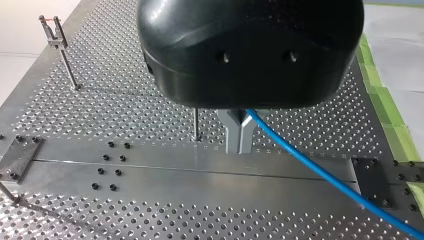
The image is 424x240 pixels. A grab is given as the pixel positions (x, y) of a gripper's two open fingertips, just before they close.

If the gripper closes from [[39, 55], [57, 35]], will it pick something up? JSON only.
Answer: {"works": false, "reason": "finger_hits_object"}

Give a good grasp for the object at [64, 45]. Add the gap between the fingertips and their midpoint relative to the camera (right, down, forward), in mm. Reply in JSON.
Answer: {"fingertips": [[41, 38], [64, 27]], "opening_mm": 48, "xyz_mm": [-307, -183, 577]}

